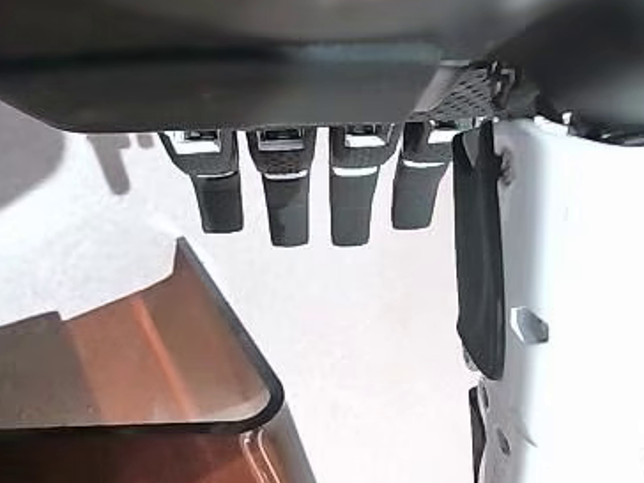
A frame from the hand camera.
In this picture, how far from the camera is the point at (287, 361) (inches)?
28.9 inches or so.
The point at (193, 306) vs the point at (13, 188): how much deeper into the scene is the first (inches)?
My estimate is 4.4 inches.
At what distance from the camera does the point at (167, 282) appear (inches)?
Roughly 24.9 inches.
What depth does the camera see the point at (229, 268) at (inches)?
I'd say 26.0 inches.
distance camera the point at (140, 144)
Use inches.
About 22.9 inches.
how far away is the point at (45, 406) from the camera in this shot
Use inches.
Estimated at 23.5 inches.
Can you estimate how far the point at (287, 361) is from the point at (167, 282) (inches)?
Looks like 7.8 inches.
